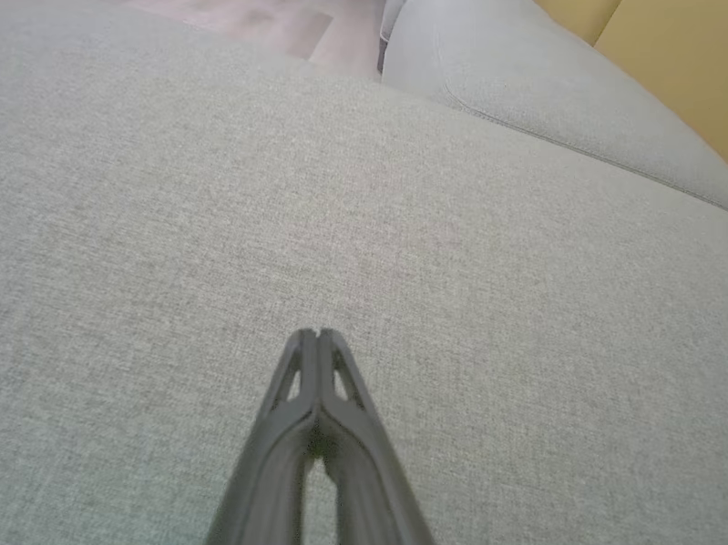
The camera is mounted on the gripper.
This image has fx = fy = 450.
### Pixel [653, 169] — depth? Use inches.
25.7

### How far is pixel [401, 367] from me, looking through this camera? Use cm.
17.4

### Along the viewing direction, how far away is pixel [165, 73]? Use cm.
28.9

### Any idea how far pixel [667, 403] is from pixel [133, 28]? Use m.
0.431

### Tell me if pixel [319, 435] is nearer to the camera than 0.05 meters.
no

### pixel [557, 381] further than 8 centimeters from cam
yes

